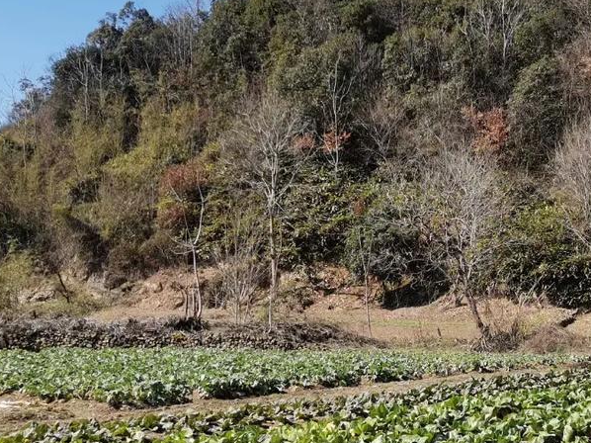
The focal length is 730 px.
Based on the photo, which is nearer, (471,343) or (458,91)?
(471,343)

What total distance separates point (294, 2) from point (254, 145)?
18.3m

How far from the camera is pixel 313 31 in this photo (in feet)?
162

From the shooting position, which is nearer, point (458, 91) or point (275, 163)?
point (275, 163)

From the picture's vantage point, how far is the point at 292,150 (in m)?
38.3

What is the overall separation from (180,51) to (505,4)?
25193 mm

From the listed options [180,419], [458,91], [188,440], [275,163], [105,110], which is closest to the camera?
[188,440]

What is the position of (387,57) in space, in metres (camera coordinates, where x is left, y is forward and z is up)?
(-5.71, 44.46, 10.01)

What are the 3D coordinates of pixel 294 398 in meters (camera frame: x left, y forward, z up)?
(-0.01, 14.23, -3.41)

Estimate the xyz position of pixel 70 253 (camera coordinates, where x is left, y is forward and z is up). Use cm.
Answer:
(1294, 4573, -189)

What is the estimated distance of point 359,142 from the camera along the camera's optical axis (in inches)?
1678

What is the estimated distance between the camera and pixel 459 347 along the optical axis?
980 inches

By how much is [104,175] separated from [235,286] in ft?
73.2

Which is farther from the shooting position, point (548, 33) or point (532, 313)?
point (548, 33)

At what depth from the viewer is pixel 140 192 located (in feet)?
151

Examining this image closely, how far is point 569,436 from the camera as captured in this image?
31.3 ft

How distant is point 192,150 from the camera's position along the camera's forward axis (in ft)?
158

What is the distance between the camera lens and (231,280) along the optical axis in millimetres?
32003

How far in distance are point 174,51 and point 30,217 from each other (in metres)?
17.0

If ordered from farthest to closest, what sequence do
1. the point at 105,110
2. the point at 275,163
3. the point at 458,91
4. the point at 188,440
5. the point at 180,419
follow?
the point at 105,110 > the point at 458,91 > the point at 275,163 > the point at 180,419 > the point at 188,440

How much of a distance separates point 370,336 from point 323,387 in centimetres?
1202

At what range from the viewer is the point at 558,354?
814 inches

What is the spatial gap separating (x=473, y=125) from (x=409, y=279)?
10641mm
